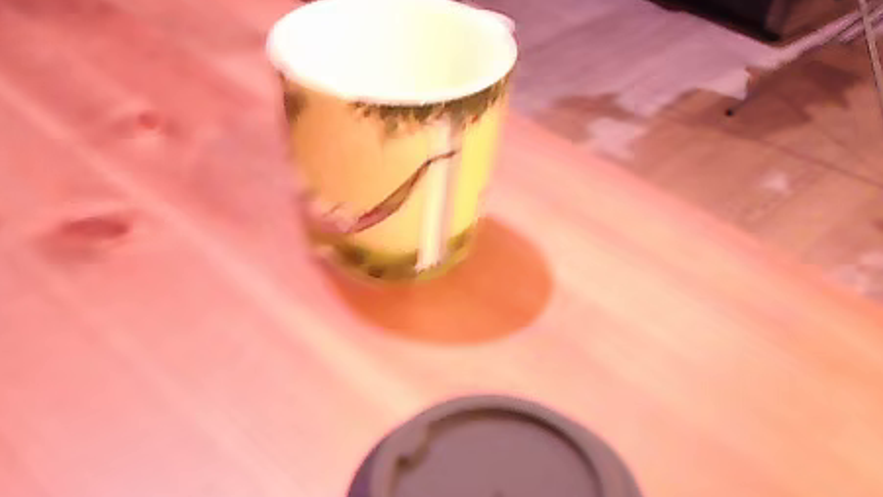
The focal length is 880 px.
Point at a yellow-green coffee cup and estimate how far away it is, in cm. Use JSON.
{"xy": [396, 79], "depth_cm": 34.4}
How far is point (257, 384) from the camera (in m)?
0.294
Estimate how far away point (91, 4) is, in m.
0.486
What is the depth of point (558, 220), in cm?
37.3
